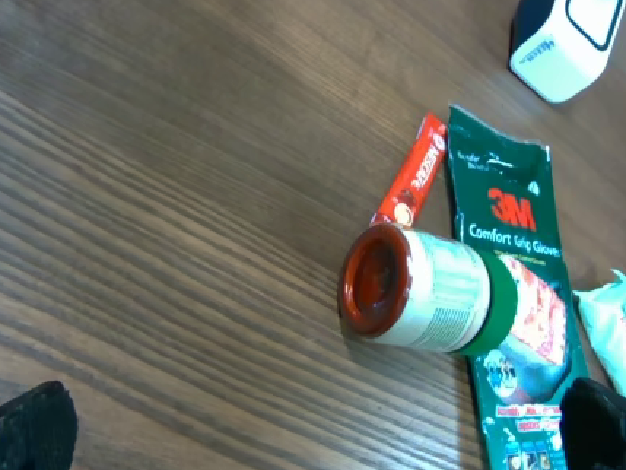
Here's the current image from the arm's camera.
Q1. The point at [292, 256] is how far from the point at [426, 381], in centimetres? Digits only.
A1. 11.9

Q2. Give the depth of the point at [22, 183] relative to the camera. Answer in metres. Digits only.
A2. 0.214

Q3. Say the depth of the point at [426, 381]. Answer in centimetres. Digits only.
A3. 29.9

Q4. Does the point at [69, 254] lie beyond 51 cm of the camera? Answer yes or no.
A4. no

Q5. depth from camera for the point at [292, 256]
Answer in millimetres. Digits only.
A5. 276

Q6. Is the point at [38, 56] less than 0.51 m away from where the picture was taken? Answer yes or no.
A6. yes

